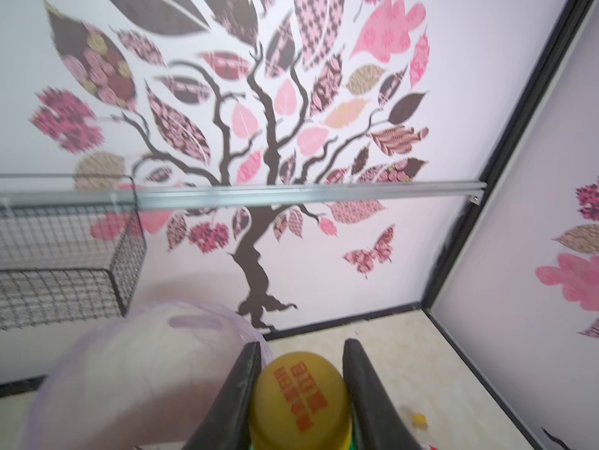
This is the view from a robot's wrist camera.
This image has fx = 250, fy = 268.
**Question:** Distance of the point at 325,118 from camera < 20 centimetres? (Y/N)
**Answer:** N.

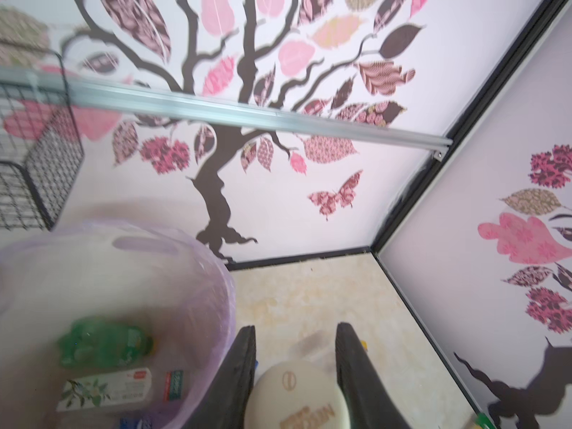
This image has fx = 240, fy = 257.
**Question:** Distance of the point at 513,297 from camera < 40 centimetres? (Y/N)
**Answer:** N.

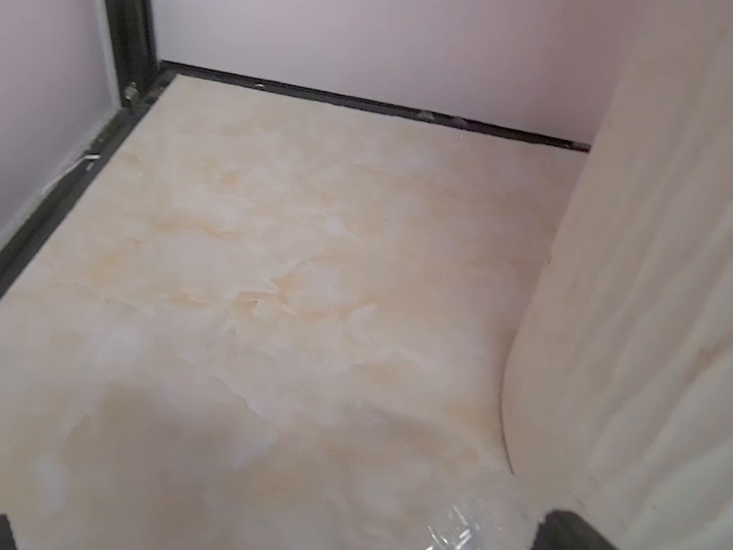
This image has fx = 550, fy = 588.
**Question:** Distance of the point at 329,321 from camera < 13 centimetres? (Y/N)
**Answer:** N.

